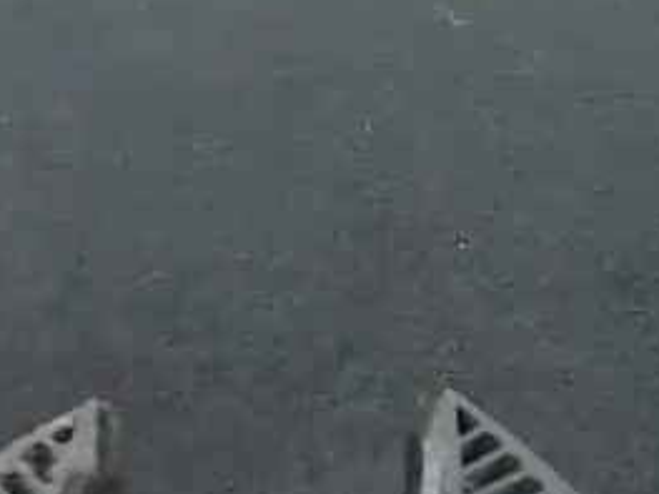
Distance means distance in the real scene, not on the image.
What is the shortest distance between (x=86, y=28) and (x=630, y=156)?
14.2cm

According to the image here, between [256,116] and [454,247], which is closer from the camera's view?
[454,247]

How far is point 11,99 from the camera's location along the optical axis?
0.933ft

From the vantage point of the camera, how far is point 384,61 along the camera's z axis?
27.6 centimetres

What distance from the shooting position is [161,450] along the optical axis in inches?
8.50

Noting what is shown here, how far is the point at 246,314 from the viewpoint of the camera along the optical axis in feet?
0.765

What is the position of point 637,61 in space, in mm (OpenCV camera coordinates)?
(68, -42, 265)

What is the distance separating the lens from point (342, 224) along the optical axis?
0.806 ft

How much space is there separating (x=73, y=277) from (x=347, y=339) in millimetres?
63

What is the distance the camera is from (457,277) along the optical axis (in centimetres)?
23.3

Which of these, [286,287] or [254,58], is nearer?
[286,287]

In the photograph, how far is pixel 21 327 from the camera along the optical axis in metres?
0.238

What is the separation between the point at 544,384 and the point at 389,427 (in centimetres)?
2.9

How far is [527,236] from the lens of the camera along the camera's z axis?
238mm

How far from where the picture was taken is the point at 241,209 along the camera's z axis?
0.252m

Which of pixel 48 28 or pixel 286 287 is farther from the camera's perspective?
pixel 48 28

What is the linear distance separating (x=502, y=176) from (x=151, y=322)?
0.265ft

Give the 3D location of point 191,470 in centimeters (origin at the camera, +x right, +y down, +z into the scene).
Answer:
(-2.6, 4.2, 21.2)

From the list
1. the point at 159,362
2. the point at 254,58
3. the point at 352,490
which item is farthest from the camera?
the point at 254,58

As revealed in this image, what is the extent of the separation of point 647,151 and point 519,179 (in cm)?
2.7

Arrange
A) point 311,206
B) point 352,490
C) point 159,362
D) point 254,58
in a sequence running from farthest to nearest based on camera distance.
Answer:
point 254,58, point 311,206, point 159,362, point 352,490

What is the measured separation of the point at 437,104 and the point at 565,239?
4.8 cm

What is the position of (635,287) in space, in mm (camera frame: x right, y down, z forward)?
(58, 8, 228)
